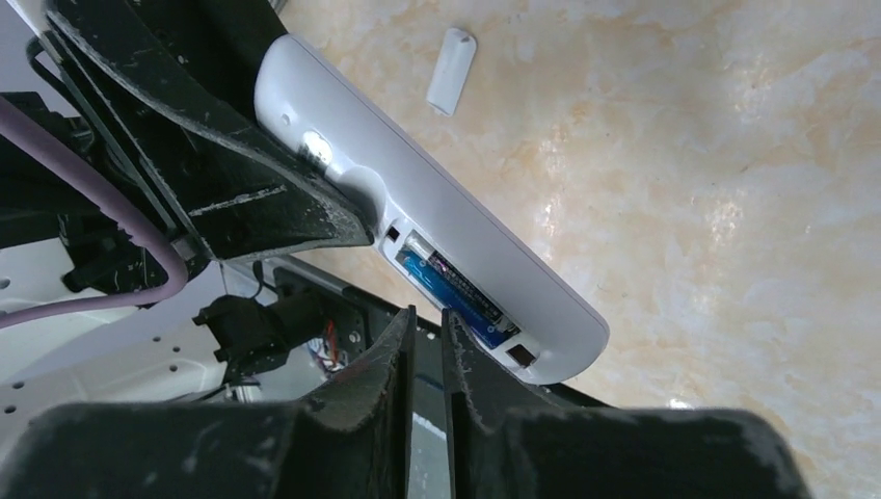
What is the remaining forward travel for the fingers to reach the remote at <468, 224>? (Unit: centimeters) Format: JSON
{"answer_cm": 1.2}
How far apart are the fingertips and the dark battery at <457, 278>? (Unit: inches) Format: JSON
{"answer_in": 0.7}
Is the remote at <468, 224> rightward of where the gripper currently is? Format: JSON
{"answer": true}
